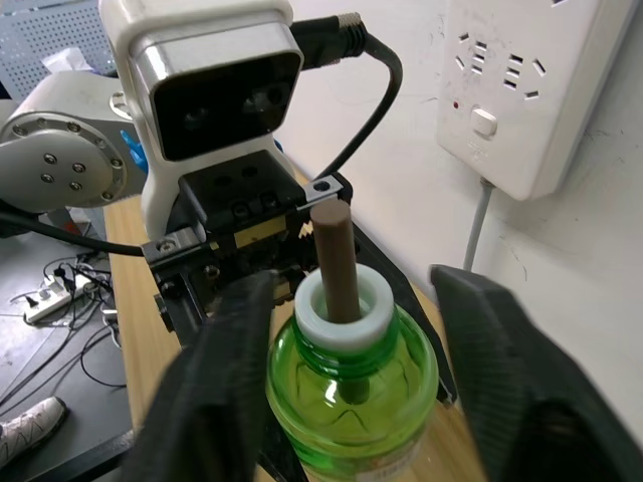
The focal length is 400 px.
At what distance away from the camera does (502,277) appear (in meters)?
0.307

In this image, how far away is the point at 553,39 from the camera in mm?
171

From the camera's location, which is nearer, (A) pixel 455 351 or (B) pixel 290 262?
(A) pixel 455 351

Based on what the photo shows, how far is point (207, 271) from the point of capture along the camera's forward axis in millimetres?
140

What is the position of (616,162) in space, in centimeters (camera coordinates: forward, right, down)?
(19.9, 15.2, -3.9)

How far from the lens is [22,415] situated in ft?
3.469

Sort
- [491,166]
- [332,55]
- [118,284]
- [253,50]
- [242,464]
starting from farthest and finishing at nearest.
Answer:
[118,284], [491,166], [332,55], [253,50], [242,464]

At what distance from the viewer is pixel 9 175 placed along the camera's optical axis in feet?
0.603

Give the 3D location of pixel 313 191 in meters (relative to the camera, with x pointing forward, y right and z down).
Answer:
(0.152, -0.003, -0.018)

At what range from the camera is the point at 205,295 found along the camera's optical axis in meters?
0.140

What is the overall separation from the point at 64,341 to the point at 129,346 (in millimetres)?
1151

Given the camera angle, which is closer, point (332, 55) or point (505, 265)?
point (332, 55)

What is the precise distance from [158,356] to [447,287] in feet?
1.195

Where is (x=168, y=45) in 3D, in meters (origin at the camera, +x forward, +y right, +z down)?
(0.093, -0.037, -0.046)

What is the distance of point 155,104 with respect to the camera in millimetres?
97

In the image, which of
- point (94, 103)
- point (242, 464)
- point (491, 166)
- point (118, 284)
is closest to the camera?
point (242, 464)

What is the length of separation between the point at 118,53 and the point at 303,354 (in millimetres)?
90

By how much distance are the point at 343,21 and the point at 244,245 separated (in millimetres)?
86

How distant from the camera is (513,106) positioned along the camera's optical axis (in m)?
0.203

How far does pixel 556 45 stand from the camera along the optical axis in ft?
0.559

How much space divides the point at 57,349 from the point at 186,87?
1502mm

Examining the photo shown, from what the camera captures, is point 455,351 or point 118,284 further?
point 118,284

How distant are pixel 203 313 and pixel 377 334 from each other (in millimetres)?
70
